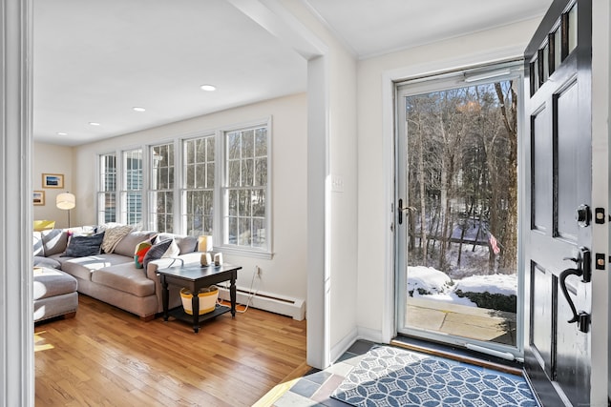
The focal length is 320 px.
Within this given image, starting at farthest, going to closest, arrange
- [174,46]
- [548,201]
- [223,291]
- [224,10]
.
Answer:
[223,291], [174,46], [224,10], [548,201]

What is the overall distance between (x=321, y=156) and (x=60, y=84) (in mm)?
2846

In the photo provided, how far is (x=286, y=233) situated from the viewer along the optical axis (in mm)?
3576

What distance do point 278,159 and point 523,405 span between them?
9.54 ft

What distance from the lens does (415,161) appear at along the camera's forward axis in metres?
2.67

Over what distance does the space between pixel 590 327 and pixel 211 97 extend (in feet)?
11.7

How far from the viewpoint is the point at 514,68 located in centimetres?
225

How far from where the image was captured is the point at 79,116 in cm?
430

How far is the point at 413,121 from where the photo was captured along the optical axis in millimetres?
2670

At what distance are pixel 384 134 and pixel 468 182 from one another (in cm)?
75

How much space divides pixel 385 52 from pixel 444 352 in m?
2.41

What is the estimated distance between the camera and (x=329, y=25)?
2.20 metres

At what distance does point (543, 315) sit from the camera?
67.9 inches

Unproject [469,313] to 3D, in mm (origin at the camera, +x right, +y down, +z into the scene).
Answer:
(1308, 877, 2539)

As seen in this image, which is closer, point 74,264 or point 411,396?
point 411,396

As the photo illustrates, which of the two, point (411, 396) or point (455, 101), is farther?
point (455, 101)

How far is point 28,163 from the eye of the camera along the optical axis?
2.53 ft

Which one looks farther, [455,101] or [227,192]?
[227,192]

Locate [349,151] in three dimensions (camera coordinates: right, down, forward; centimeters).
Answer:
(36, -43, 258)

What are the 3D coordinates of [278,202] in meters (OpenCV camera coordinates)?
(-0.31, -0.01, 3.64)

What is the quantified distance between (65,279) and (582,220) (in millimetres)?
4196

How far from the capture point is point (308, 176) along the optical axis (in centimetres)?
228

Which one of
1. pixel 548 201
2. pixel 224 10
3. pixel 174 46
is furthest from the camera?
pixel 174 46
